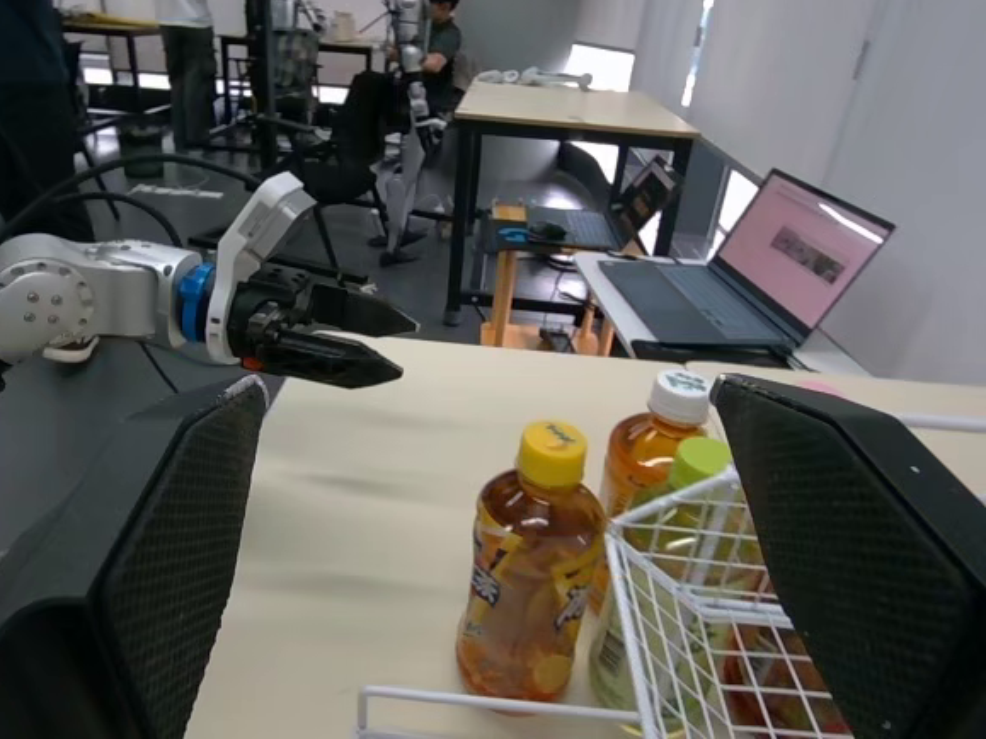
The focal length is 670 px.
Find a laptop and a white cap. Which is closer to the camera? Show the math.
Laptop: pixel (802, 244), depth ≈ 105.9 cm
White cap: pixel (682, 390), depth ≈ 33.7 cm
Depths: 33.7 < 105.9
Closer to the camera: white cap
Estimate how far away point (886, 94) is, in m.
1.075
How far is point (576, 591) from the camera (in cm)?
31.0
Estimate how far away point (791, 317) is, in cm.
103.8
